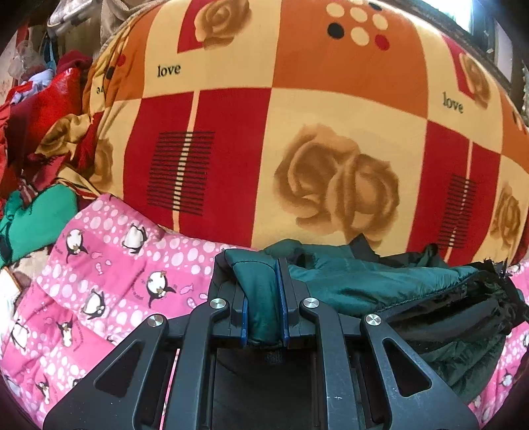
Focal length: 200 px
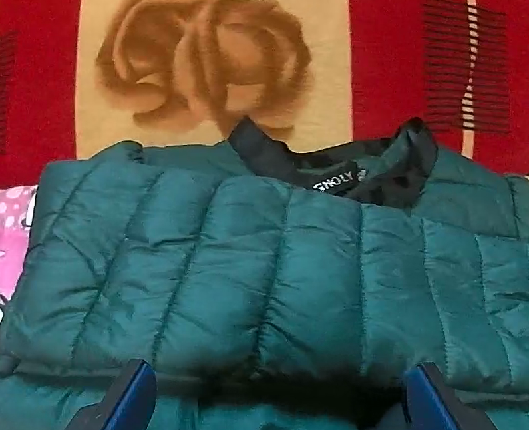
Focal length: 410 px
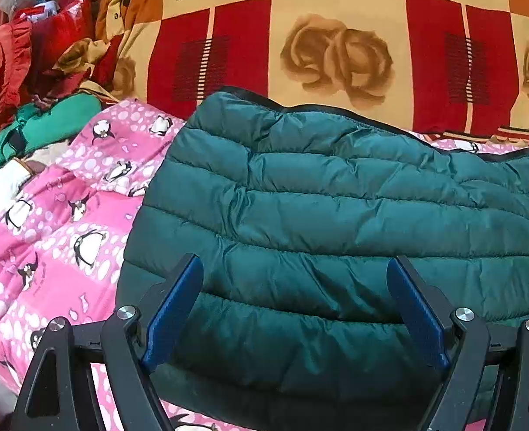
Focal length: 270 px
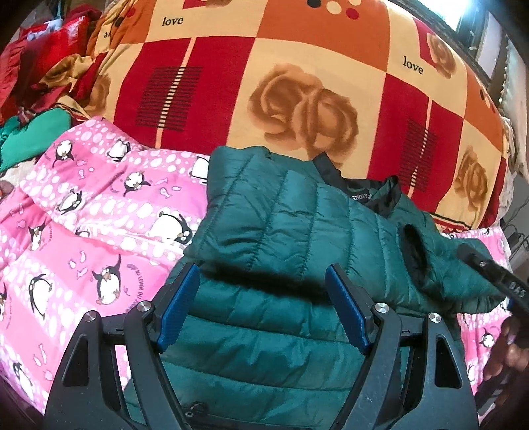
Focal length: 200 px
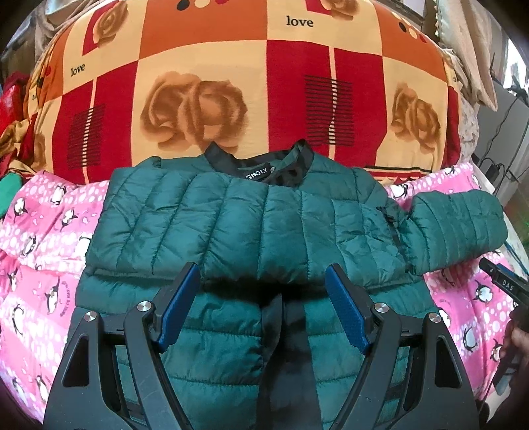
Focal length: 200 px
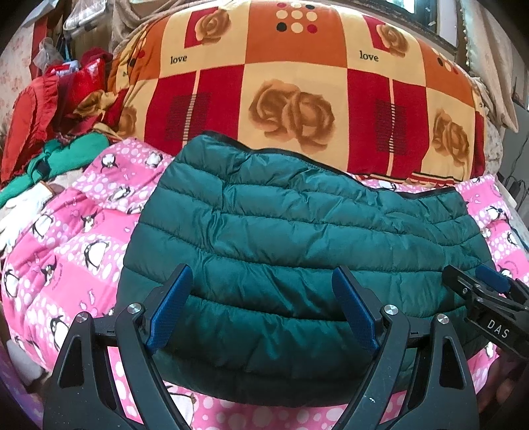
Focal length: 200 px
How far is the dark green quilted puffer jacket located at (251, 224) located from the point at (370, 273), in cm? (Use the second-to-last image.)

Roughly 14.3 centimeters in a straight line.

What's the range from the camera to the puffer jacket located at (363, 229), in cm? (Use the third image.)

Somewhere near 14.8 centimeters.

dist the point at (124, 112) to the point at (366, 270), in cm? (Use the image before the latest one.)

47.8 centimeters

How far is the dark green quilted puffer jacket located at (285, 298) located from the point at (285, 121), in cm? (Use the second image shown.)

Roughly 20.4 centimeters in a straight line.

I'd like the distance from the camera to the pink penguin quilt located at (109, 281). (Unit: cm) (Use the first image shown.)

23.8 centimeters, roughly.

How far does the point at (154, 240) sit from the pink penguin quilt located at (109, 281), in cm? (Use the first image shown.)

Around 10.6 centimeters.

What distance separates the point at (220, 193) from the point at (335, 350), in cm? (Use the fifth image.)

Roughly 21.2 centimeters.

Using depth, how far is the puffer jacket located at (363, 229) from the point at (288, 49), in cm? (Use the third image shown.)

Roughly 40.3 centimeters.

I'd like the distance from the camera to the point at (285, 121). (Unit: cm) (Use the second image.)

About 36.6 centimeters from the camera.

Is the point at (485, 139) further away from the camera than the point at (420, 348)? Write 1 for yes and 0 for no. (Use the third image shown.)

1

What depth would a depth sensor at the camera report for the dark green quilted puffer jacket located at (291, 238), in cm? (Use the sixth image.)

The dark green quilted puffer jacket located at (291, 238) sits about 15.4 centimeters away.

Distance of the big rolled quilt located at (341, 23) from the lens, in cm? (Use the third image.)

Looks like 37.4 centimeters.

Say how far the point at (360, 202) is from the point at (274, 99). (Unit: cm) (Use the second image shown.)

Close to 13.2 centimeters.

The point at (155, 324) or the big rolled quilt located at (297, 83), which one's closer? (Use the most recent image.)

The closer one is the point at (155, 324).

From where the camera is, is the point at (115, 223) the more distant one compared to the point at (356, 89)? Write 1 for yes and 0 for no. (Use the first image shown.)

1

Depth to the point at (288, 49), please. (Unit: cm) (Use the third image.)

41.4 centimeters from the camera.

